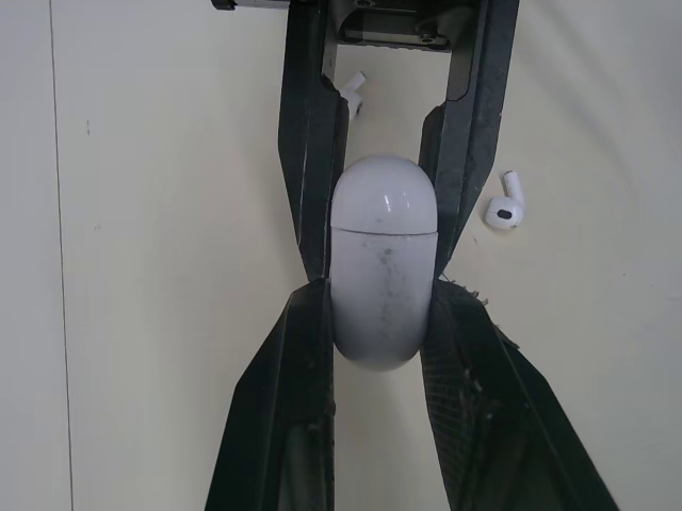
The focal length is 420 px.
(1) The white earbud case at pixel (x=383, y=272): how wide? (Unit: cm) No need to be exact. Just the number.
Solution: 2
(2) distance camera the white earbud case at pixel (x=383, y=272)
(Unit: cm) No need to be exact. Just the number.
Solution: 8
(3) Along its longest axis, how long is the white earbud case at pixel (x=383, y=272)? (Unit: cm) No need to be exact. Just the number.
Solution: 4
